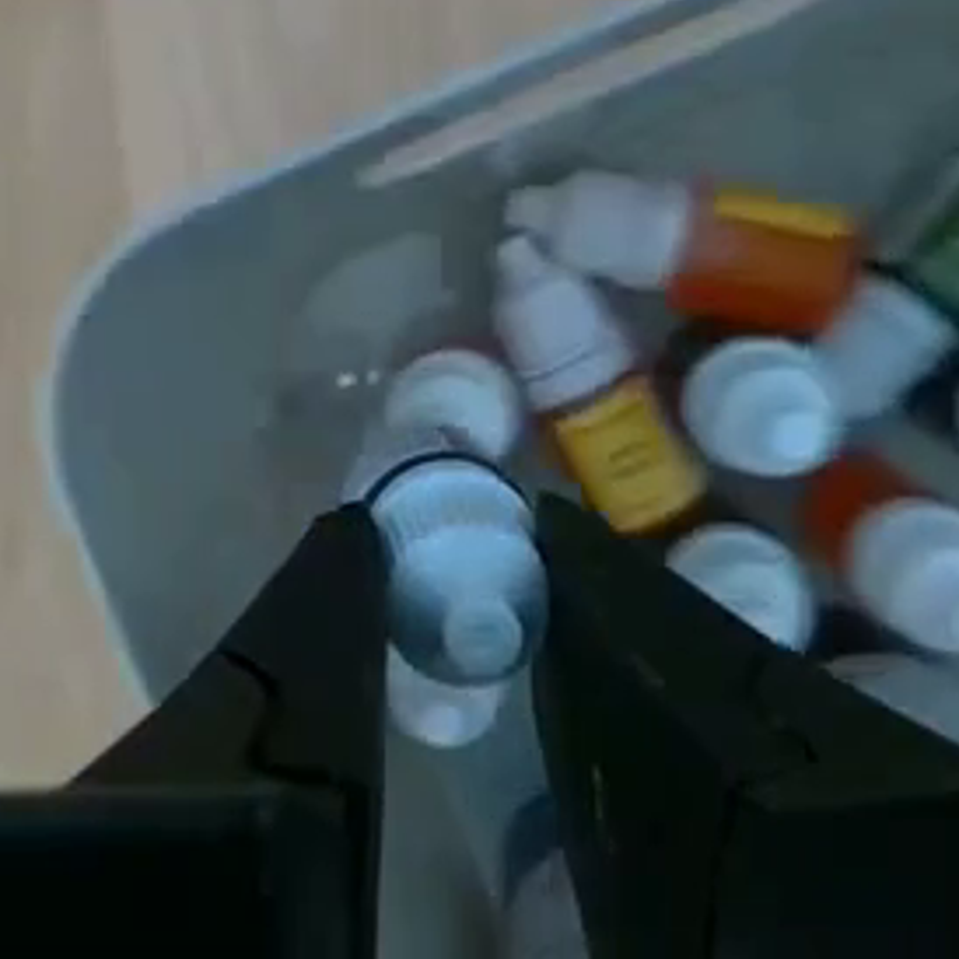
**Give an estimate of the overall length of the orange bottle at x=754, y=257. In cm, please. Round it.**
5 cm

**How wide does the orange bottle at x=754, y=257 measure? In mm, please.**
15 mm

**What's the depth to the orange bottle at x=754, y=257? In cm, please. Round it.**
15 cm

